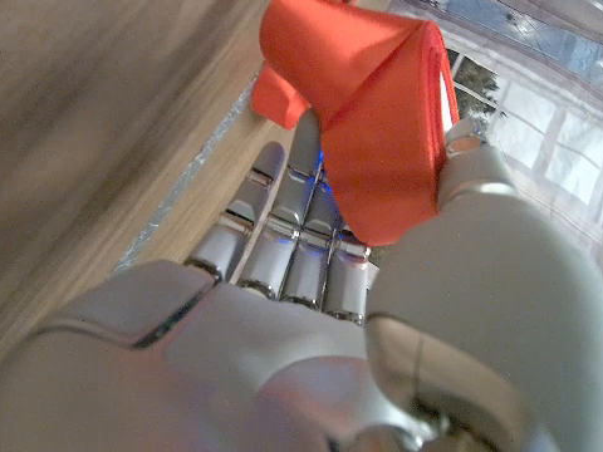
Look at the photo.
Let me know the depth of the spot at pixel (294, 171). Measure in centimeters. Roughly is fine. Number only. 14
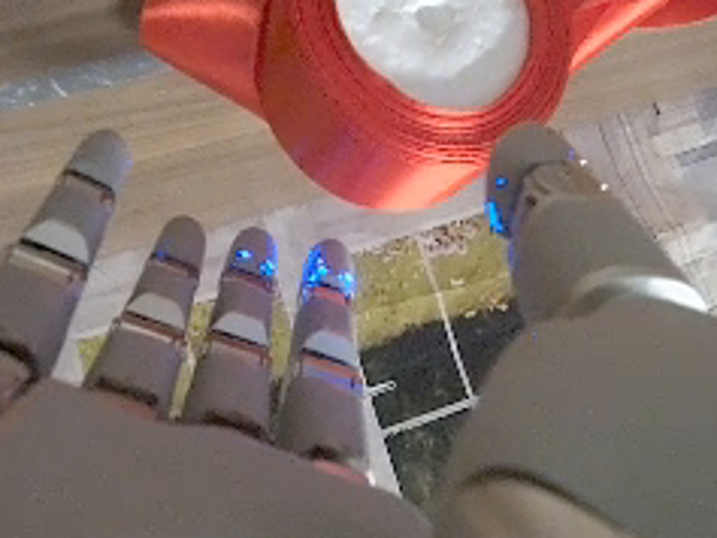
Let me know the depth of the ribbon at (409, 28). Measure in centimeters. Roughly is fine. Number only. 19
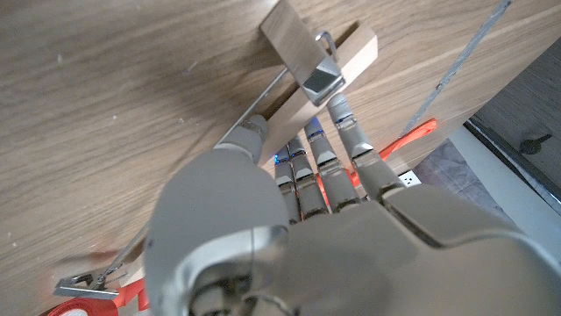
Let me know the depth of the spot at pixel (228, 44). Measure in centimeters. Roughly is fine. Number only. 9
